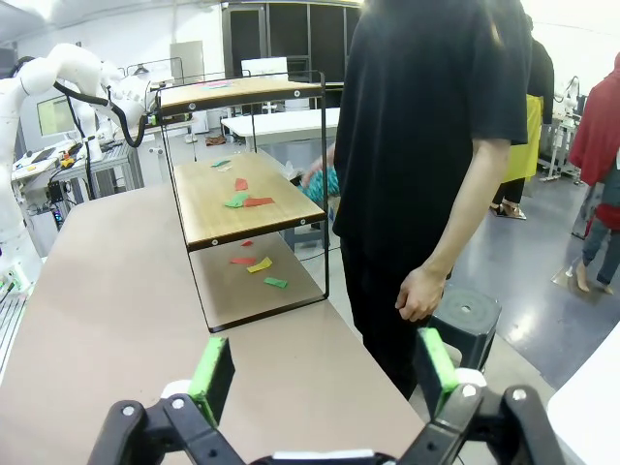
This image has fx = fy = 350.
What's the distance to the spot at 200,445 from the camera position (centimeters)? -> 8.0
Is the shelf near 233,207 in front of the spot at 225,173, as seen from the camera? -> Yes.
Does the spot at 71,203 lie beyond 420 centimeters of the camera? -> No.
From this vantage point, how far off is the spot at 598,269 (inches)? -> 74.1
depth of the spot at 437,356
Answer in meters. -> 0.116
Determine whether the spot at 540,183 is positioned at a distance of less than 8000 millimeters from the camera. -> Yes.
